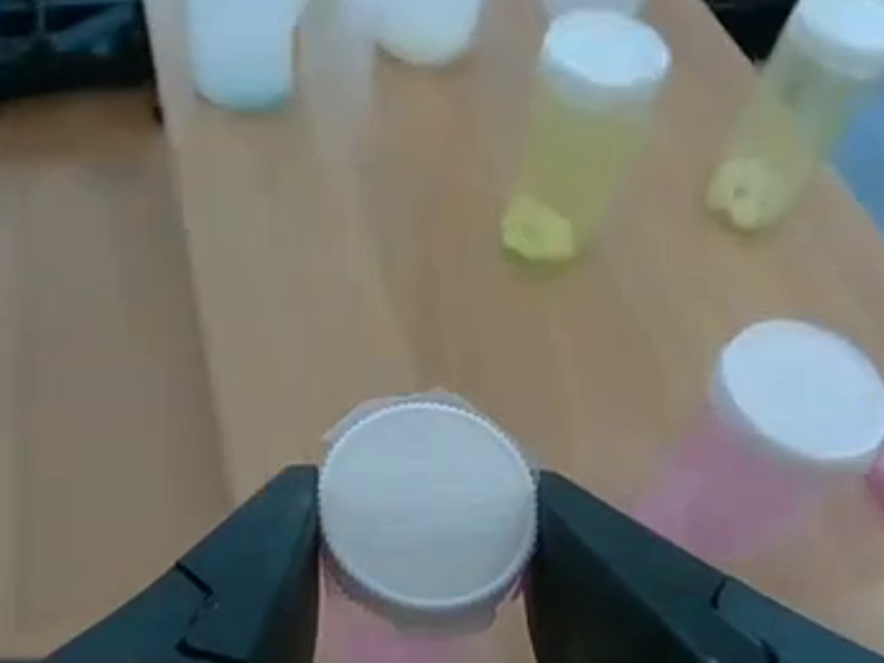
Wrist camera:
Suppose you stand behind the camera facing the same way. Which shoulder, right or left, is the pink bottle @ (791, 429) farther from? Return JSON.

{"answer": "left"}

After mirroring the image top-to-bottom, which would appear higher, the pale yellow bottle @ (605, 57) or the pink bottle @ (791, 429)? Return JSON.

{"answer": "the pink bottle"}

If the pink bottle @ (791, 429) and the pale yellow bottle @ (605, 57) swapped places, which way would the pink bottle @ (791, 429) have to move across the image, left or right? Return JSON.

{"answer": "left"}

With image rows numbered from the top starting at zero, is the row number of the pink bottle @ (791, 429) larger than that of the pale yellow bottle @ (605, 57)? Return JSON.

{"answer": "yes"}

